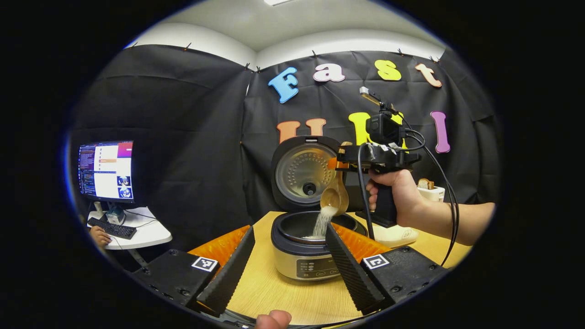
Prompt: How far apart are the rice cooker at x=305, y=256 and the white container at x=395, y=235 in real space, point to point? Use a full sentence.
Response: A straight line from the rice cooker at x=305, y=256 to the white container at x=395, y=235 would be 40.5 cm long.

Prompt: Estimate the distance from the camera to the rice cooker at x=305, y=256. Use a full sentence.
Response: From where the picture was taken, the rice cooker at x=305, y=256 is about 19.9 cm away.

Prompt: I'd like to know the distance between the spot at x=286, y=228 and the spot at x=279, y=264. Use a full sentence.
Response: The real-world distance between the spot at x=286, y=228 and the spot at x=279, y=264 is approximately 11.6 cm.

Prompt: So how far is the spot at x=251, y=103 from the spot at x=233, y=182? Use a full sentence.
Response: The actual distance between the spot at x=251, y=103 and the spot at x=233, y=182 is close to 66.7 cm.

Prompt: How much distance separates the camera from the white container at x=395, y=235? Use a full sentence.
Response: From the lens, the white container at x=395, y=235 is about 36.5 cm away.

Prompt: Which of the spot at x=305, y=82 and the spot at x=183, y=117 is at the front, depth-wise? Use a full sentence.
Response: Of the spot at x=305, y=82 and the spot at x=183, y=117, the camera is closer to the spot at x=183, y=117.

